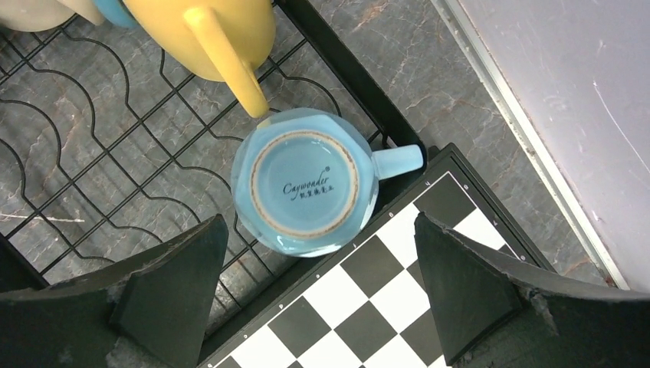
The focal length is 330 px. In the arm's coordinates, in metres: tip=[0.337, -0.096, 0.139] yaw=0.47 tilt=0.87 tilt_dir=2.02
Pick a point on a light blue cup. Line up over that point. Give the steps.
Light blue cup: pixel (307, 172)
Where the gripper would land: (319, 222)
Offset right in the picture ~ -0.006 m
Offset up in the picture ~ 0.022 m
Picture right, in the arm's axes = (cos(yaw), sin(yaw)) = (cos(0.47), sin(0.47)) = (0.892, 0.453)
Picture up, in the arm's axes = (-sin(yaw), cos(yaw)) = (-0.453, 0.892)
Move = offset right * picture right + offset up * picture up = -0.006 * (0.892, 0.453) + 0.022 * (-0.453, 0.892) = (-0.015, 0.017) m
Target = tip + move = (0.337, -0.096) + (-0.015, 0.017) = (0.322, -0.079) m
Distance to move = sqrt((-0.015)**2 + 0.017**2) = 0.023 m
Already lined up (within 0.02 m)? 0.023 >= 0.02, so no
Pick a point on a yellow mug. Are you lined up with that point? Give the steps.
Yellow mug: pixel (215, 34)
Where the gripper would land: (319, 222)
Offset right in the picture ~ -0.052 m
Offset up in the picture ~ 0.094 m
Picture right, in the arm's axes = (cos(yaw), sin(yaw)) = (cos(0.47), sin(0.47)) = (0.892, 0.453)
Picture up, in the arm's axes = (-sin(yaw), cos(yaw)) = (-0.453, 0.892)
Move = offset right * picture right + offset up * picture up = -0.052 * (0.892, 0.453) + 0.094 * (-0.453, 0.892) = (-0.089, 0.060) m
Target = tip + move = (0.337, -0.096) + (-0.089, 0.060) = (0.248, -0.036) m
Distance to move = sqrt((-0.089)**2 + 0.060**2) = 0.107 m
Lined up (within 0.02 m)? 0.107 >= 0.02, so no
